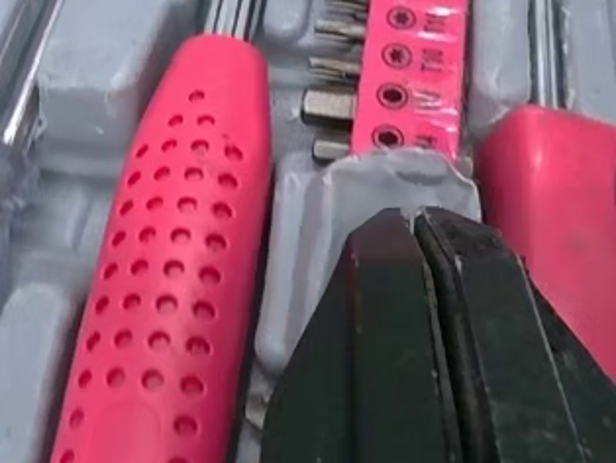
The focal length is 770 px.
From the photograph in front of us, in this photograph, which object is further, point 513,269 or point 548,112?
point 548,112

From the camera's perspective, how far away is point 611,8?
0.412ft

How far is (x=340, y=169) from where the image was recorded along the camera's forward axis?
105 mm

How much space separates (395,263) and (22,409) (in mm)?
53

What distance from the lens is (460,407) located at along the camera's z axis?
0.062m

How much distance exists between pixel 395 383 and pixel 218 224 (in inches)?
1.84

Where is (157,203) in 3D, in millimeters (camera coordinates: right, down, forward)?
(-20, -4, 105)

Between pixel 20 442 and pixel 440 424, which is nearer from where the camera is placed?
pixel 440 424

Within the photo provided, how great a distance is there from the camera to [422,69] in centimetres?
11.8

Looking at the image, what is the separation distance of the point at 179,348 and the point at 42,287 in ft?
0.081

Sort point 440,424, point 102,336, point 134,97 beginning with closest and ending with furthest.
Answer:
point 440,424 → point 102,336 → point 134,97

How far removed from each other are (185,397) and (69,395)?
0.014m

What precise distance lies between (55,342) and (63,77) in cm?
3.9

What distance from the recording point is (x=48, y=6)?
0.124 m

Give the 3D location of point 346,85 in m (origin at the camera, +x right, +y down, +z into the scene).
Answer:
(0.006, -0.023, 0.122)

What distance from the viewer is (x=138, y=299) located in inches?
3.89

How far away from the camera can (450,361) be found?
0.218ft

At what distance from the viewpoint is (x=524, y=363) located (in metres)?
0.064

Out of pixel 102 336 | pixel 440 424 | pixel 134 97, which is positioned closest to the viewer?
pixel 440 424

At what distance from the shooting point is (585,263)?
0.324ft

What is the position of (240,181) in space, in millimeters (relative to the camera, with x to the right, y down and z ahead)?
(-9, -7, 107)

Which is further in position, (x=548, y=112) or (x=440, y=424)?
(x=548, y=112)

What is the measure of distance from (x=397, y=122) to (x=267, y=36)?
0.099 feet
